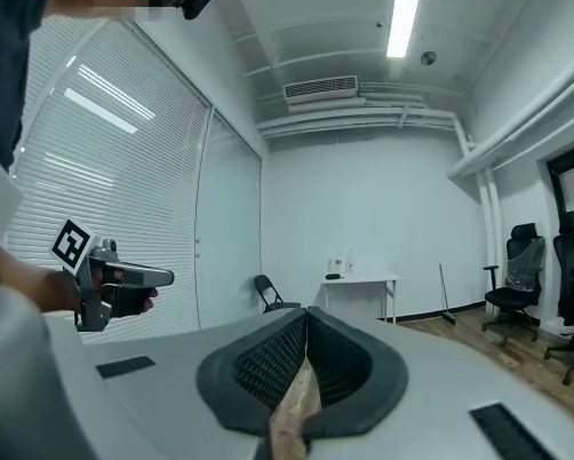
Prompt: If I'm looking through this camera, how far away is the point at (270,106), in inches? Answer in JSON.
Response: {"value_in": 91.6}

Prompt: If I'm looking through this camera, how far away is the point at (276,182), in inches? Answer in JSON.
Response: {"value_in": 102.8}

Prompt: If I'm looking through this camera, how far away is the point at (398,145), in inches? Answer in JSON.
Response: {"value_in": 84.8}

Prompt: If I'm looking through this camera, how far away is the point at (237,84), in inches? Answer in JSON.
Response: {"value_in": 67.2}

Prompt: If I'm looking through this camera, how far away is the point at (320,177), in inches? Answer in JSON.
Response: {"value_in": 96.2}

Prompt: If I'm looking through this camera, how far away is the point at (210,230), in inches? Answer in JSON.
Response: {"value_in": 56.4}

